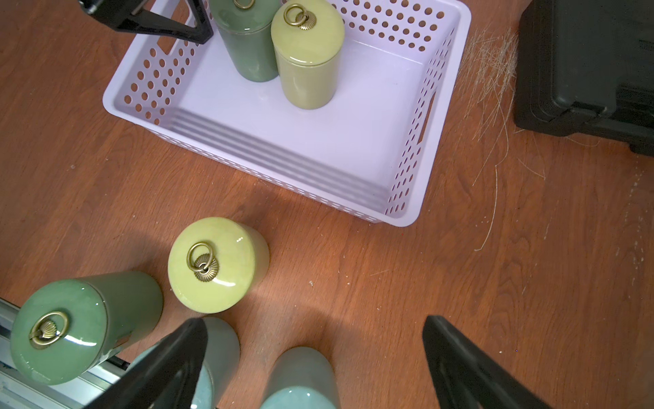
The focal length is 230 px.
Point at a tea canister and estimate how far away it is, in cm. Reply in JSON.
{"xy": [219, 259], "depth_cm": 19.7}
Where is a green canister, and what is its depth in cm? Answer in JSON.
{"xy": [82, 318], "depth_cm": 18.9}
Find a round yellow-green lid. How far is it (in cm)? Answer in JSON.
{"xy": [307, 47], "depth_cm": 23.9}
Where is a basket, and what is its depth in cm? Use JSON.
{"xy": [351, 154], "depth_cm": 31.1}
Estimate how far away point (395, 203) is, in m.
0.26
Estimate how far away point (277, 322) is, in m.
0.27
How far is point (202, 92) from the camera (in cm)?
31.9
